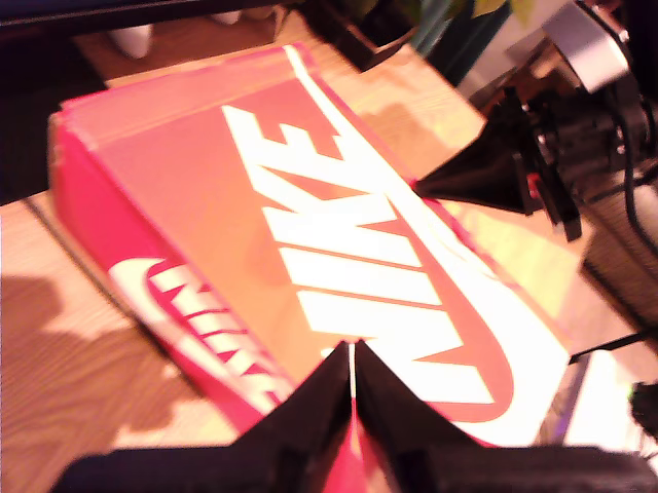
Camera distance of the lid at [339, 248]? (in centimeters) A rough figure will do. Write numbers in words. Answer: Thirty-two centimetres
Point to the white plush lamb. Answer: White plush lamb not visible
